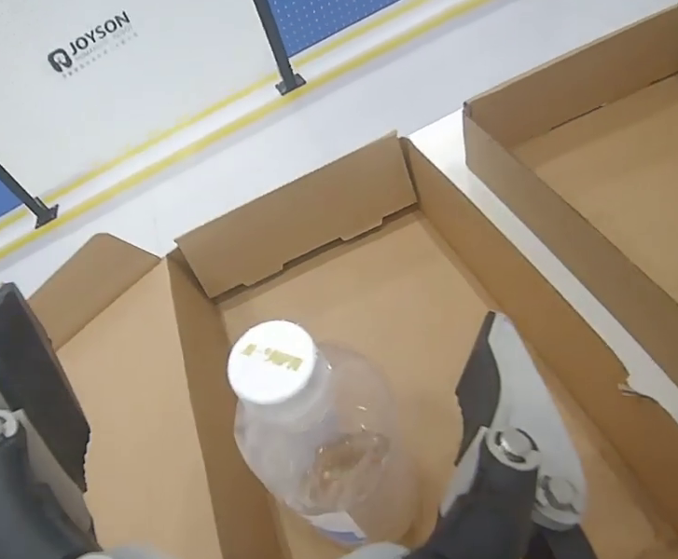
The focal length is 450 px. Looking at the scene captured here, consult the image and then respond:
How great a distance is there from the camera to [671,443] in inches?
8.60

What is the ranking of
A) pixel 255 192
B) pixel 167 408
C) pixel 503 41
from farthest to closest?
pixel 503 41 → pixel 255 192 → pixel 167 408

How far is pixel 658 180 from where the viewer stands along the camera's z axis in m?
0.371

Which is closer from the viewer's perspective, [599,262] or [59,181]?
[599,262]

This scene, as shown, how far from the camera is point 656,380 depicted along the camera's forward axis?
0.943 ft

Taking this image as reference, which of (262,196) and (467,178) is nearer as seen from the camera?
(262,196)

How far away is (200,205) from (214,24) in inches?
34.67

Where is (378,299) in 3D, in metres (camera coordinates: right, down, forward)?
(0.030, 0.016, 0.364)

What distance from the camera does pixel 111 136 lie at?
2.144 meters

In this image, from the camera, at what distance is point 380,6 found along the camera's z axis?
2289 millimetres

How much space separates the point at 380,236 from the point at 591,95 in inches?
8.47

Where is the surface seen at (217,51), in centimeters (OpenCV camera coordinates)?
(-57.9, -111.0, 210.4)

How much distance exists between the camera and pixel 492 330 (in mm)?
120

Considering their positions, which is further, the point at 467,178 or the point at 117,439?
the point at 467,178

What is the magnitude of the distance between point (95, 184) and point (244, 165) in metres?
0.927

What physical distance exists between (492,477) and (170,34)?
2.342 meters

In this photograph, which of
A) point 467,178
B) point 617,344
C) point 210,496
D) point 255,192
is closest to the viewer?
point 210,496

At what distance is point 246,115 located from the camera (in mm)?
2215

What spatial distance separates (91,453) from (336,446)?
0.752 ft

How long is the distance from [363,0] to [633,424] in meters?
2.458

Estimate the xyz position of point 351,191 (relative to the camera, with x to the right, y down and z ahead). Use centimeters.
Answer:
(1.0, -7.3, 38.3)

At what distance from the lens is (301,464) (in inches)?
6.16

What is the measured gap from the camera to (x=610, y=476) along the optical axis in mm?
261
